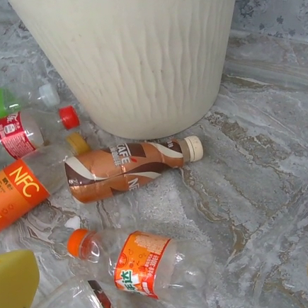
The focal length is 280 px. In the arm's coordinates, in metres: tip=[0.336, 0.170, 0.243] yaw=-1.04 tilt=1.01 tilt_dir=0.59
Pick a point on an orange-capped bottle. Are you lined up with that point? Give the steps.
Orange-capped bottle: pixel (144, 262)
Going straight down, the gripper lands at: (194, 307)
Error right in the image ≈ -0.041 m
Error up in the image ≈ 0.035 m
Image right, in the arm's axes = (cos(yaw), sin(yaw)) = (cos(-1.04), sin(-1.04)) = (0.506, -0.862)
Image up, in the arm's axes = (-sin(yaw), cos(yaw)) = (0.862, 0.506)
Move = error right × image right + error up × image up = -0.041 × (0.506, -0.862) + 0.035 × (0.862, 0.506) = (0.009, 0.053) m
Goal = tip + move = (0.336, 0.170) + (0.009, 0.053) = (0.345, 0.223) m
Length of the move = √(0.009² + 0.053²) = 0.054 m
Lined up (within 0.02 m)? 0.054 ≥ 0.02, so no
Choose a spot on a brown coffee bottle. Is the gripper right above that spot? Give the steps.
Brown coffee bottle: pixel (130, 168)
Going straight down, the gripper lands at: (194, 307)
Error right in the image ≈ -0.061 m
Error up in the image ≈ 0.135 m
Image right, in the arm's axes = (cos(yaw), sin(yaw)) = (cos(-1.04), sin(-1.04)) = (0.506, -0.862)
Image up, in the arm's axes = (-sin(yaw), cos(yaw)) = (0.862, 0.506)
Move = error right × image right + error up × image up = -0.061 × (0.506, -0.862) + 0.135 × (0.862, 0.506) = (0.086, 0.121) m
Goal = tip + move = (0.336, 0.170) + (0.086, 0.121) = (0.422, 0.291) m
Length of the move = √(0.086² + 0.121²) = 0.148 m
Lined up (within 0.02 m)? 0.148 ≥ 0.02, so no
